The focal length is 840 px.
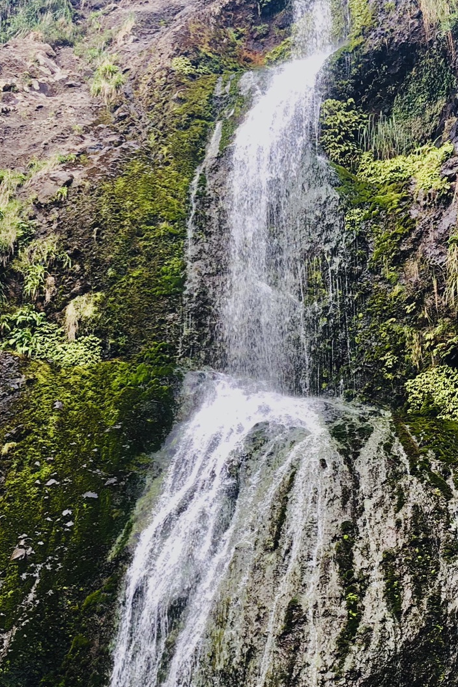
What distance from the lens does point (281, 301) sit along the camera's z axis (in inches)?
517

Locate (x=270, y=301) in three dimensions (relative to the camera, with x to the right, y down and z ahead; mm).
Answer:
(624, -628, 13147)

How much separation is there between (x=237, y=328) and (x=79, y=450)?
3.60m

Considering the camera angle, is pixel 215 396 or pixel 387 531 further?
pixel 215 396

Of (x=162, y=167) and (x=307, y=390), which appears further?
(x=162, y=167)

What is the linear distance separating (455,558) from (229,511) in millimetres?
2481

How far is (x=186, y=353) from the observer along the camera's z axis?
500 inches

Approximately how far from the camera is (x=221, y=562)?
8.75 metres

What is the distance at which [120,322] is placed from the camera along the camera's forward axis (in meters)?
12.9

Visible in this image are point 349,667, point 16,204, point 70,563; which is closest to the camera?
point 349,667

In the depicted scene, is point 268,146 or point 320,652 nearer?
point 320,652

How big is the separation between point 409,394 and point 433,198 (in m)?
3.15

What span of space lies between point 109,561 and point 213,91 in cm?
1151

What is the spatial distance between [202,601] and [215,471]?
1.98 metres

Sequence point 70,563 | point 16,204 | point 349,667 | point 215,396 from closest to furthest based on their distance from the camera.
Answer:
point 349,667 → point 70,563 → point 215,396 → point 16,204

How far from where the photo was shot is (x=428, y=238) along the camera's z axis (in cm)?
1249

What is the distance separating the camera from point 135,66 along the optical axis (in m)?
19.2

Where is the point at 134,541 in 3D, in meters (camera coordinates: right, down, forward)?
(-1.07, 2.25, 9.37)

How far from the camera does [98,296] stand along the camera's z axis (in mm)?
13229

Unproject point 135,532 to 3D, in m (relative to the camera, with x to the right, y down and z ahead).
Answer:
(-1.07, 2.17, 9.49)

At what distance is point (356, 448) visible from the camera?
9.77 meters

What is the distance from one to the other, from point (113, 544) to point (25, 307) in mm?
5132

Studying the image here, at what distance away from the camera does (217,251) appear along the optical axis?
45.6ft
